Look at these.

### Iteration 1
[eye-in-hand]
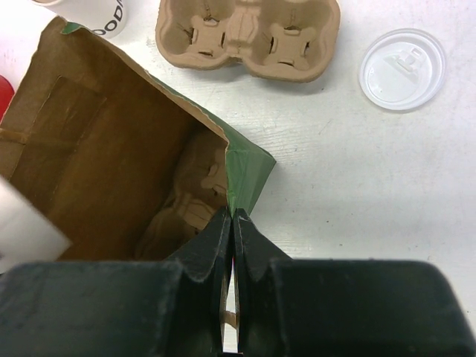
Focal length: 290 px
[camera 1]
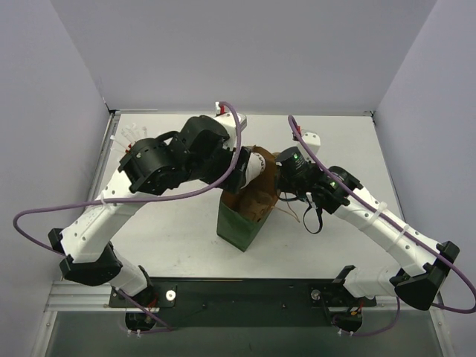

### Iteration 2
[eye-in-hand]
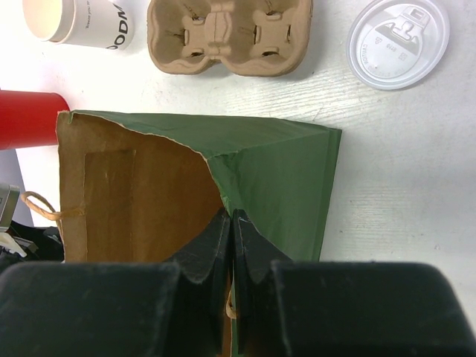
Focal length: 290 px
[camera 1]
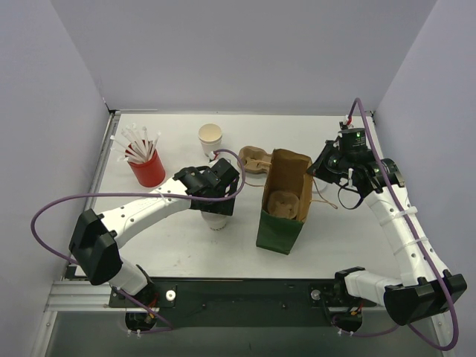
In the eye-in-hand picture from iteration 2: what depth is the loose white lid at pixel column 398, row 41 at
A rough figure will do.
About 299 millimeters.
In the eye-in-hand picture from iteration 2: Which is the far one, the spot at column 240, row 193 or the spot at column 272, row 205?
The spot at column 272, row 205.
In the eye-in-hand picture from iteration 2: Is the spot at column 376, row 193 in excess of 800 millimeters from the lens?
Nope.
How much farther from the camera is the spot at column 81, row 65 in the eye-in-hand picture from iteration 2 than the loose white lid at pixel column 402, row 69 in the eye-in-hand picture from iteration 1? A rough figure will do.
191 millimeters.
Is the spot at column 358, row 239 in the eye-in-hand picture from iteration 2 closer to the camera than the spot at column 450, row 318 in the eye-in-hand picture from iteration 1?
Nope.
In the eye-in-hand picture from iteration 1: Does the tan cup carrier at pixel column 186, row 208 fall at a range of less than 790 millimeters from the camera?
Yep.
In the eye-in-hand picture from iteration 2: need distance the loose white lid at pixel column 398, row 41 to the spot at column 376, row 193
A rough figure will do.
About 164 millimeters.
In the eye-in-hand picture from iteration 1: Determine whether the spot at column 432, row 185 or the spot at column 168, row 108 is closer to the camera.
The spot at column 168, row 108.
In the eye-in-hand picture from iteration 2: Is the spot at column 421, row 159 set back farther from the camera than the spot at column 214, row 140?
Yep.
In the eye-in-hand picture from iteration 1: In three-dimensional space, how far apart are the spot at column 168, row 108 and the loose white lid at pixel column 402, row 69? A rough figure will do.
About 281 millimeters.
